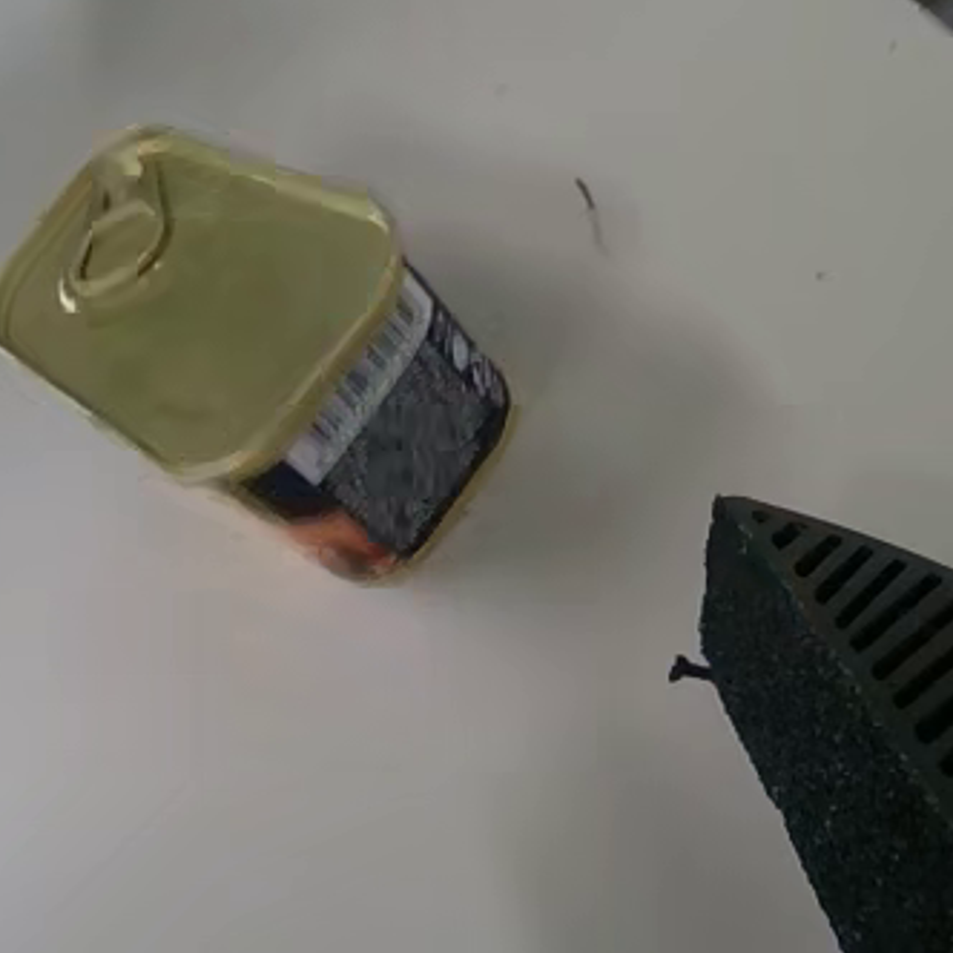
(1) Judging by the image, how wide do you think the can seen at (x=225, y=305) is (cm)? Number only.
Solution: 5.6
